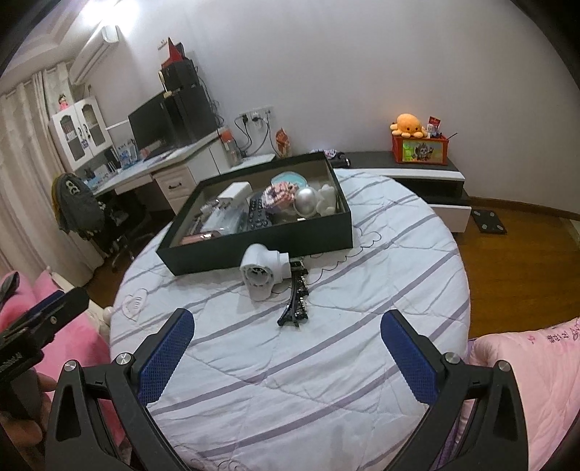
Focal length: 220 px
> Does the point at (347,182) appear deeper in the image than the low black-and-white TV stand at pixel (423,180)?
no
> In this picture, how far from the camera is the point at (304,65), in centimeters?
100.2 centimeters
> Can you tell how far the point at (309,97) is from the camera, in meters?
1.152 meters
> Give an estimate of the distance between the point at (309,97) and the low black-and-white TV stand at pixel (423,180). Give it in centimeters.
83.7 centimeters
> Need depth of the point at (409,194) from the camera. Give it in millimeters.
338 millimeters
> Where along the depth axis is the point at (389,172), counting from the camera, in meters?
1.027 meters
